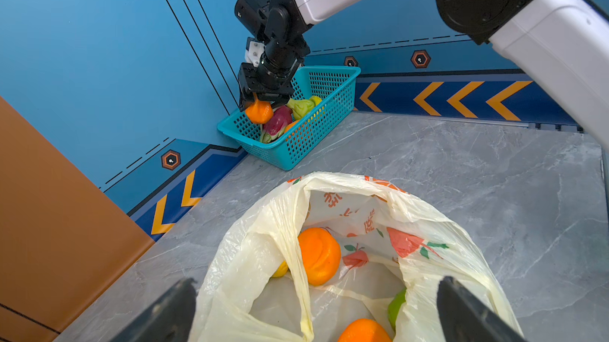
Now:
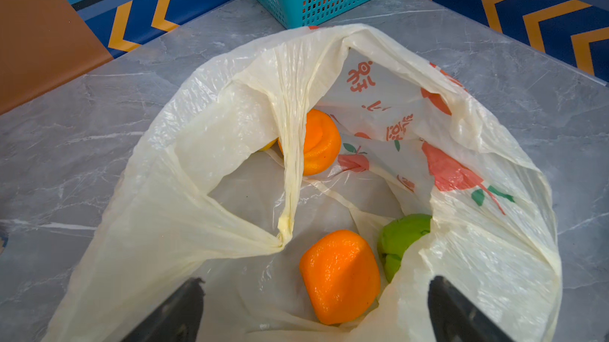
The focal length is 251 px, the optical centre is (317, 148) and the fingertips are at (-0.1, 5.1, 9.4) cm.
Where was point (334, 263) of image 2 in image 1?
out of view
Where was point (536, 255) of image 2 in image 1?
[470, 279]
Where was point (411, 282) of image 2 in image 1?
[400, 334]
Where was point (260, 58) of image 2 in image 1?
[261, 213]
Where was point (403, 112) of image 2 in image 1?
[368, 209]
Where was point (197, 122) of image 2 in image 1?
[231, 267]
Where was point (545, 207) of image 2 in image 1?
[469, 243]
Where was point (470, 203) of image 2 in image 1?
[424, 259]
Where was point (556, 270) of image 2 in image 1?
[486, 285]
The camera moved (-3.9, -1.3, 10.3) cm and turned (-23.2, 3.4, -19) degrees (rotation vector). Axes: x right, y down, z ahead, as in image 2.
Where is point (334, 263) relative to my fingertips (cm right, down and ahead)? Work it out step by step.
Same point in image 1: out of view, so can't triangulate
Depth by eye ≈ 22.2 cm
Right of the camera ≈ 1.6 cm
Down from the camera ≈ 9.5 cm
Offset = (right, down, depth) - fingertips = (1.6, 9.5, 22.2) - (-0.1, 5.1, 9.4) = (1.7, 4.4, 12.8) cm
Is that point where the fingertips would close? no
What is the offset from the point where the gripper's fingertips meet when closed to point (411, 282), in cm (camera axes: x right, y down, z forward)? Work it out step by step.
Same point in image 1: (400, 334)
Lens distortion: small, but non-square pixels can throw off triangulation
Depth by eye ≈ 15.9 cm
Right of the camera ≈ 6.0 cm
Down from the camera ≈ 8.0 cm
Offset = (right, down, depth) - fingertips = (6.0, 8.0, 15.9) - (-0.1, 5.1, 9.4) = (6.1, 2.9, 6.5) cm
Is that point where the fingertips would close? no
